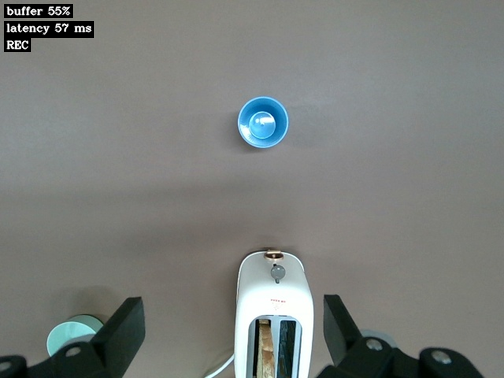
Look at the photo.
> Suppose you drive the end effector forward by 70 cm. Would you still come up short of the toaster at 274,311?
No
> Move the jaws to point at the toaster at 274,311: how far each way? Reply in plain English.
In the plane normal to the approach direction, the tool must move to align with the toaster at 274,311 by 4.8 cm to the right and 18.1 cm down.
